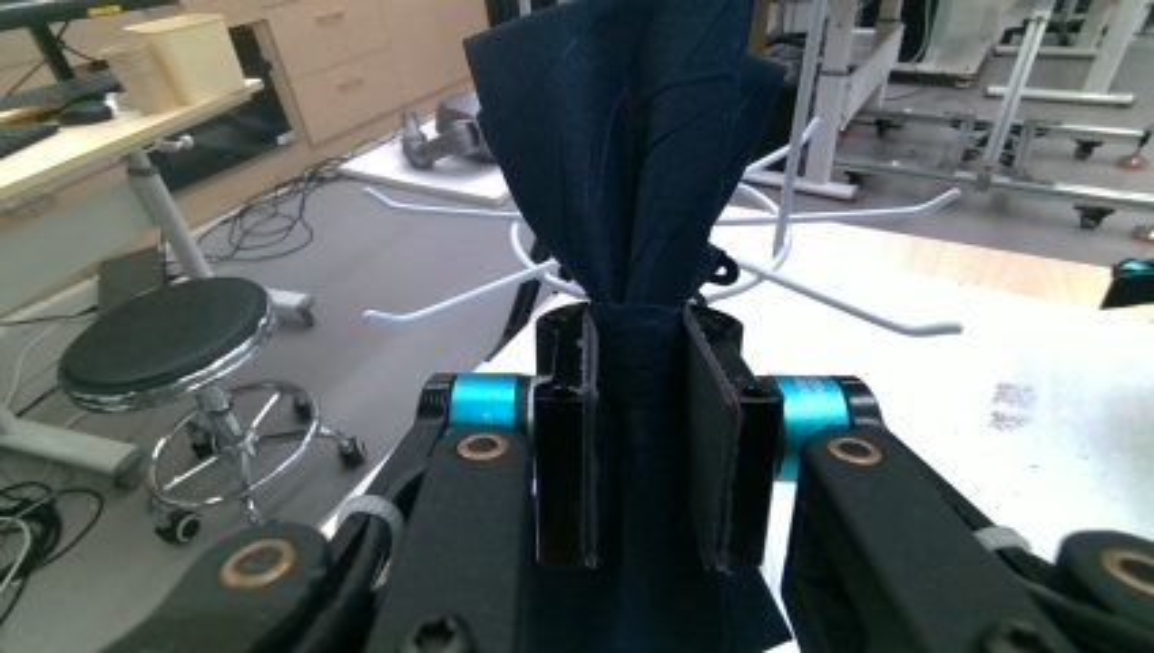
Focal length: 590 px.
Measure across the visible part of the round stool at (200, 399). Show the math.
Actual size ~ 41.6 cm
Opposite edges: (137, 297), (257, 489)
Size in pixels = sqrt((257 - 137)**2 + (489 - 297)**2) = 226 px
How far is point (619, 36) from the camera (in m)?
0.08
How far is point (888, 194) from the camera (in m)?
1.98
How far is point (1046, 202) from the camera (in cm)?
185.4
